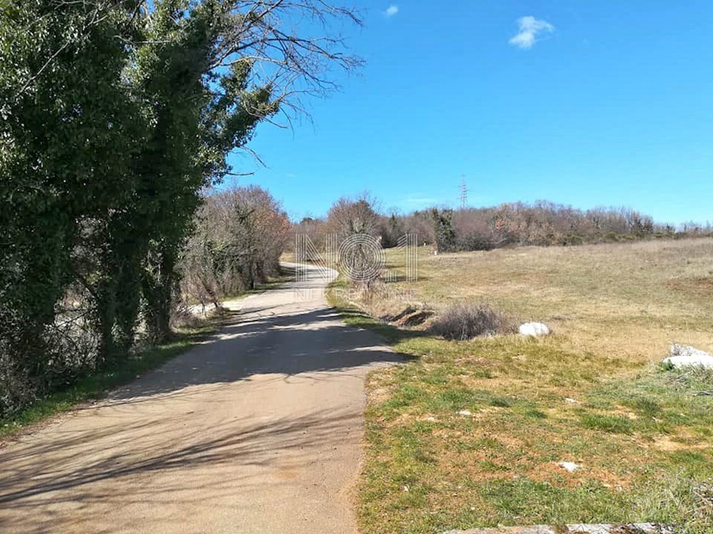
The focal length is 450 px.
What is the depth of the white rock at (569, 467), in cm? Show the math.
Endpoints: (559, 464), (580, 466)
Actual span: about 21.5 cm
Apparent span = sqrt((580 - 559)^2 + (466 - 464)^2) = 21 px
Depth = focal length * actual span / apparent span = 450 * 21.5 / 21 = 460.7 cm
